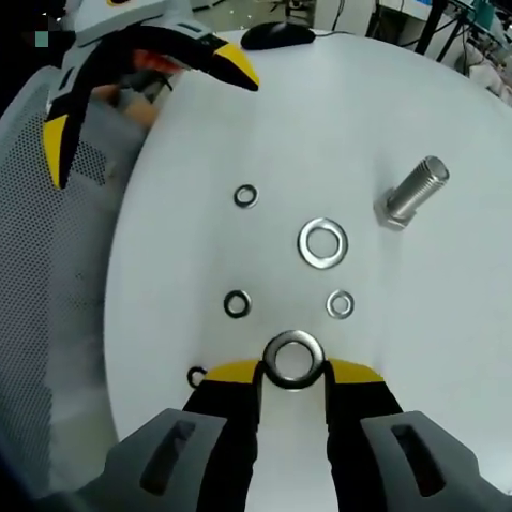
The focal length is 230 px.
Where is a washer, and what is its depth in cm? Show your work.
Position in the image: (320, 224)
Opposite edges: (304, 225), (340, 261)
Span in pixels = √((340 − 304)² + (261 − 225)²) = 51 px
Real span ≈ 3.6 cm
Distance from the camera = focal length × real span / span in pixels = 230 × 3.6 / 51 = 16.2 cm
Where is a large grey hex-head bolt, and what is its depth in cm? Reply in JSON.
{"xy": [396, 206], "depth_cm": 14.1}
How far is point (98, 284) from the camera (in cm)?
15.8
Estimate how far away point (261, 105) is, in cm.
18.6
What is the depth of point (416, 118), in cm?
18.9
